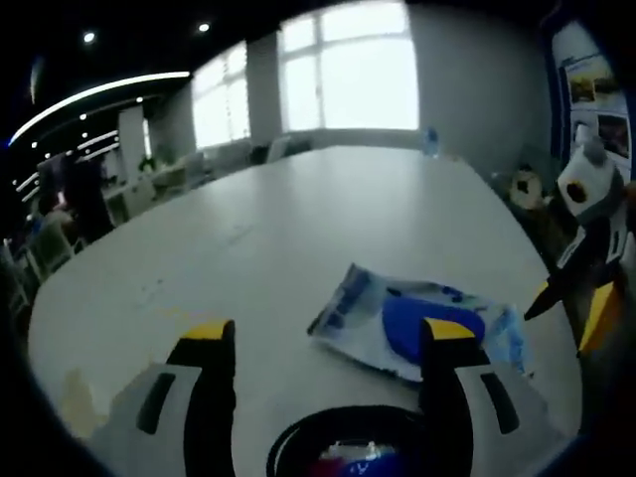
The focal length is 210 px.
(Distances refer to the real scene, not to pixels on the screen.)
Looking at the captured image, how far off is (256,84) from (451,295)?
327.0 cm

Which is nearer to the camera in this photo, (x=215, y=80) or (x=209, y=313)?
(x=209, y=313)

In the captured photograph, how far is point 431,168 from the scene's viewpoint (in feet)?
2.860

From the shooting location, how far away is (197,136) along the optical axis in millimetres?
3394

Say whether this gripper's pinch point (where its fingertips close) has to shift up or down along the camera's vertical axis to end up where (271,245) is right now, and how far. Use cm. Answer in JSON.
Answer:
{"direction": "up", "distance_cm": 2.9}

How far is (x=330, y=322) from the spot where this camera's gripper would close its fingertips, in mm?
68

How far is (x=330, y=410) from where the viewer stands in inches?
4.46

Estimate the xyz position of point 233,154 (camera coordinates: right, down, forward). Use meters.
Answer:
(-1.110, -0.931, 2.220)

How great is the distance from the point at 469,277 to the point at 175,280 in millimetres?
424

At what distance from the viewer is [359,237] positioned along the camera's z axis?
34.9 centimetres

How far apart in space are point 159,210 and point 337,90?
225.8 centimetres

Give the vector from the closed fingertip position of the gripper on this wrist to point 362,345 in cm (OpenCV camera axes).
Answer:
(3.5, 5.2, 4.6)

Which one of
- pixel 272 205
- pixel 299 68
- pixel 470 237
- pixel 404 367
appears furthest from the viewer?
pixel 299 68

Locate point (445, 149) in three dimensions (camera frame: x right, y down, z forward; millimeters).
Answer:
(1223, -853, 1797)

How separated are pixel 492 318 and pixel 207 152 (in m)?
2.945

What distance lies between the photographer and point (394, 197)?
519mm

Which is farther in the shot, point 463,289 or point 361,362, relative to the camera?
point 463,289

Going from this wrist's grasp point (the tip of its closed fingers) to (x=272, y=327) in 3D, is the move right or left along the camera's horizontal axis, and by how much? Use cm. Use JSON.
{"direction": "left", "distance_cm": 5.2}

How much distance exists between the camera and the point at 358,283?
21.9 centimetres

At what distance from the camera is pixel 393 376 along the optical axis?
0.454 ft

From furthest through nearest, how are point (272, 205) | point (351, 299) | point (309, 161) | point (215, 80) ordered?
point (215, 80) → point (309, 161) → point (272, 205) → point (351, 299)

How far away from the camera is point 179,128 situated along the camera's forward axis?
11.407 feet

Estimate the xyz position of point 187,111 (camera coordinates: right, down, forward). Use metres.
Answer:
(-2.941, -2.558, 3.197)

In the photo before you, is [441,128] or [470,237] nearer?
[470,237]

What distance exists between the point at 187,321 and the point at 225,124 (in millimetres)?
3787

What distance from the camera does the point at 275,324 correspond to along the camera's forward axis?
198 mm

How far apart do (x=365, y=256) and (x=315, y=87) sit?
8.479 feet
